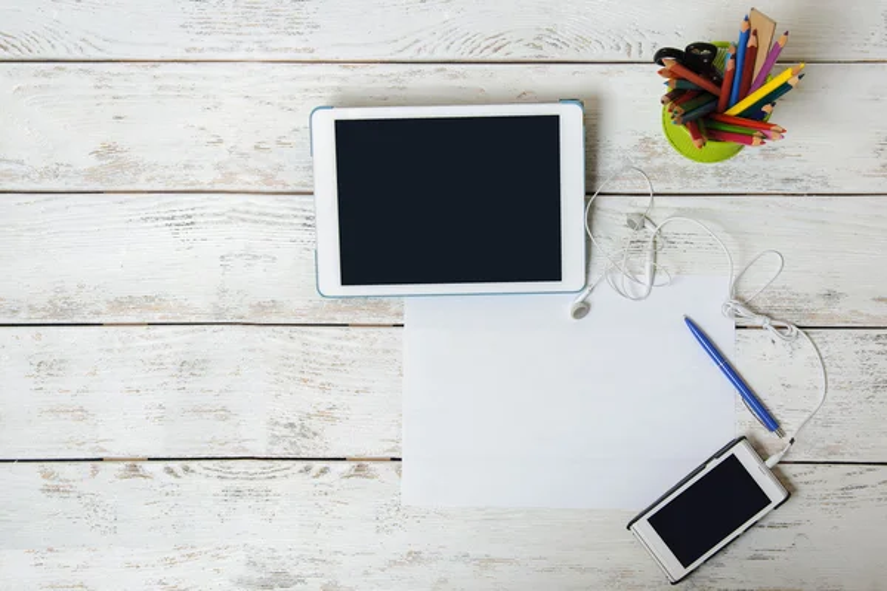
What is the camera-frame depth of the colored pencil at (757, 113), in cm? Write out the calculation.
Opposite edges: (743, 116), (774, 102)
Physical size across the line of sight ≈ 3.2 cm
Apparent size = sqrt((774 - 743)^2 + (116 - 102)^2) = 34 px
Focal length ≈ 690 px
Depth = focal length * physical size / apparent size = 690 * 3.2 / 34 = 64.9 cm
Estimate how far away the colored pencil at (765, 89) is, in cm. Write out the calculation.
Opposite edges: (733, 116), (804, 65)
Physical size across the line of sight ≈ 7.8 cm
Apparent size = sqrt((804 - 733)^2 + (116 - 65)^2) = 87 px
Depth = focal length * physical size / apparent size = 690 * 7.8 / 87 = 61.9 cm
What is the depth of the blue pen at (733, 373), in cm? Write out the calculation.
Opposite edges: (685, 316), (781, 437)
Physical size across the line of sight ≈ 16.2 cm
Apparent size = sqrt((781 - 685)^2 + (437 - 316)^2) = 154 px
Depth = focal length * physical size / apparent size = 690 * 16.2 / 154 = 72.6 cm
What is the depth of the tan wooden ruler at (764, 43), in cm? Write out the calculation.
Opposite edges: (752, 8), (756, 75)
Physical size across the line of sight ≈ 6.0 cm
Apparent size = sqrt((756 - 752)^2 + (75 - 8)^2) = 67 px
Depth = focal length * physical size / apparent size = 690 * 6.0 / 67 = 61.8 cm
